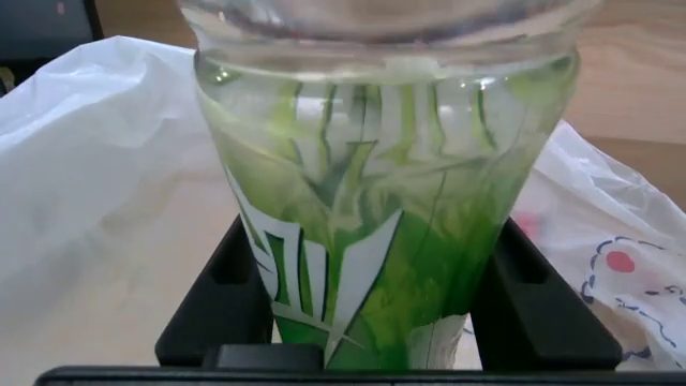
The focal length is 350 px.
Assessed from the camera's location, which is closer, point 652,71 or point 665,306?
point 665,306

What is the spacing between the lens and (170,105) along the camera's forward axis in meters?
0.113

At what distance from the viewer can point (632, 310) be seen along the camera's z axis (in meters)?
0.156

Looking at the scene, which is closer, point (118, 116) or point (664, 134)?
point (118, 116)

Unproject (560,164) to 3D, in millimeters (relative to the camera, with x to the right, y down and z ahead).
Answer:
(112, -14, 177)

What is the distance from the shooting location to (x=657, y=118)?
32.3cm

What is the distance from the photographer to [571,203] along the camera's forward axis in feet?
0.582

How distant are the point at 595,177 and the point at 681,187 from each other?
16.3 centimetres

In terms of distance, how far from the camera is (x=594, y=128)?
0.341m

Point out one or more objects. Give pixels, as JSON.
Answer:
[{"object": "bottle", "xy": [375, 214]}, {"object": "bag", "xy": [95, 161]}]

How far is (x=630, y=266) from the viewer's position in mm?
161

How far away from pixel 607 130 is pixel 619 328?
0.252 m

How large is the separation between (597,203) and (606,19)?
21.7 cm

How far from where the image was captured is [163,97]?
110 mm

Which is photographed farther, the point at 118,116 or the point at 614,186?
the point at 614,186

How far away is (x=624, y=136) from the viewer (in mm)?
336

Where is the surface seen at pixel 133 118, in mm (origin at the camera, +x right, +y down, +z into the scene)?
(-63, -23, 106)

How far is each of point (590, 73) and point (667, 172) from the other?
0.345 ft
